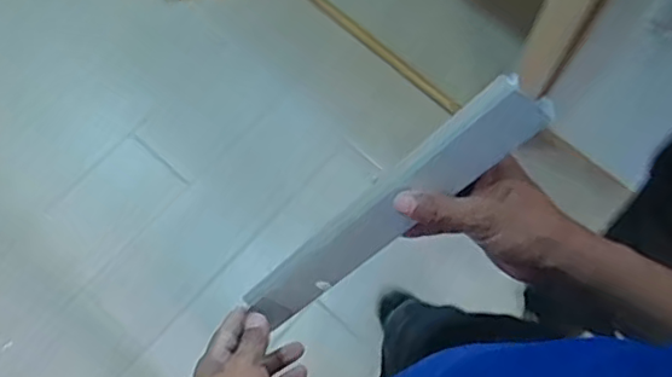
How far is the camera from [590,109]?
1.211 meters

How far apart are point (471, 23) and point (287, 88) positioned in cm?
54.8

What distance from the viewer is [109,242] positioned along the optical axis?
157.4cm

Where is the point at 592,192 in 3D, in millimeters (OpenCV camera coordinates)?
(572, 9, 1521)

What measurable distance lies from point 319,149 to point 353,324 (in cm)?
43.1

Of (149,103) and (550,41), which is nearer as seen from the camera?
(550,41)

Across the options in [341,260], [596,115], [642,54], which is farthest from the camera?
[596,115]

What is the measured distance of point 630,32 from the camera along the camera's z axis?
106.9 cm

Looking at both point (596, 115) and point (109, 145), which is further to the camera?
point (109, 145)

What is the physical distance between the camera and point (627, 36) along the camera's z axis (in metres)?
1.078

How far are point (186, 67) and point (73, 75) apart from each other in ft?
0.839

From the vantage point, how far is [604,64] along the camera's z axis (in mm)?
1141

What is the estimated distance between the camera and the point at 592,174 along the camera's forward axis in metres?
1.500

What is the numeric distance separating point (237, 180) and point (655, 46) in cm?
96.0

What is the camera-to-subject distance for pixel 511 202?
49.2 centimetres

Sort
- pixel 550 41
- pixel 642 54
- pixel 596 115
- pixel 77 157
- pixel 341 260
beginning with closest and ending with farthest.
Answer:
1. pixel 341 260
2. pixel 642 54
3. pixel 596 115
4. pixel 550 41
5. pixel 77 157

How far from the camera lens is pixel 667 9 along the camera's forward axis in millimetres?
1005

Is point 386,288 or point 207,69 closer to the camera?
point 386,288

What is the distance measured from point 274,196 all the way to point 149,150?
318 mm

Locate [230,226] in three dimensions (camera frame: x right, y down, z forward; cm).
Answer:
(-25.3, 9.1, 163.7)

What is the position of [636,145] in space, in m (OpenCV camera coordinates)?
(0.535, -0.076, 1.217)

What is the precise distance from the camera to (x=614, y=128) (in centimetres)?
120.8

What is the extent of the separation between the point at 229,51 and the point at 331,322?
68.2 cm
